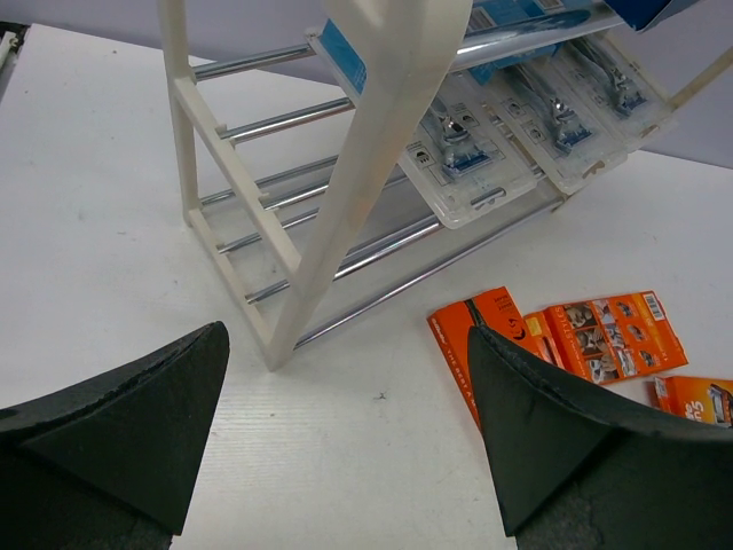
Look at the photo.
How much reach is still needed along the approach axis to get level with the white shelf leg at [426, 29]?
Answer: 0.043 metres along the approach axis.
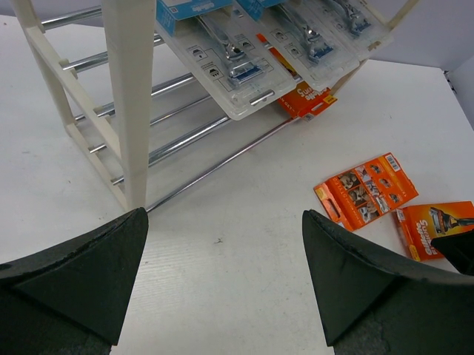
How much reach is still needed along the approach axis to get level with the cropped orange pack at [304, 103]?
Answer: 0.359 metres along the approach axis.
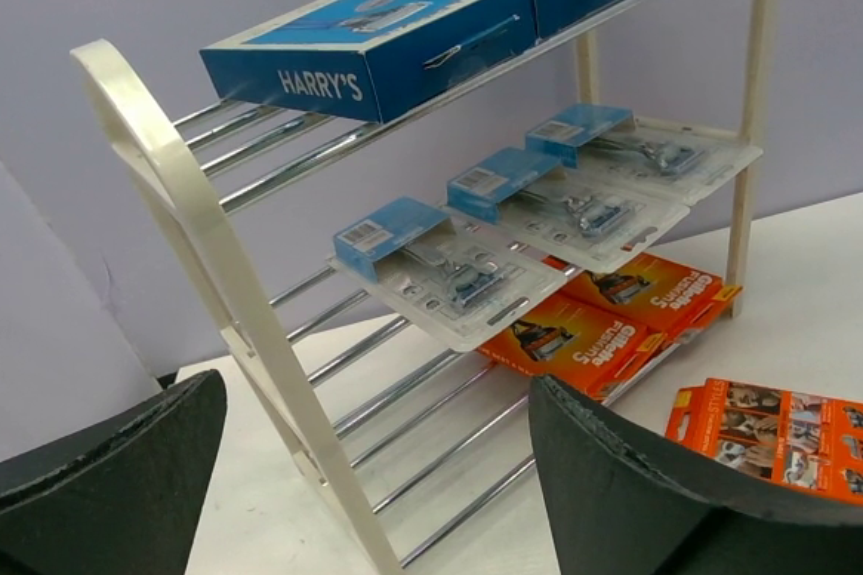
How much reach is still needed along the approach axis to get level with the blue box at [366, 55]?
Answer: 0.169 metres along the approach axis.
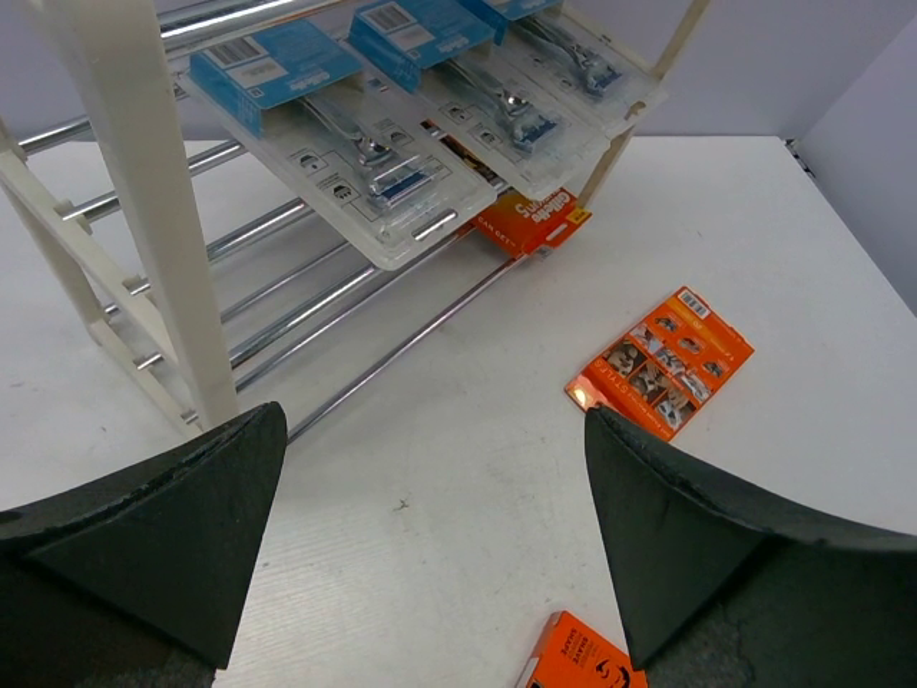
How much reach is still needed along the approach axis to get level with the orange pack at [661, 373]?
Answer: 0.242 metres along the approach axis.
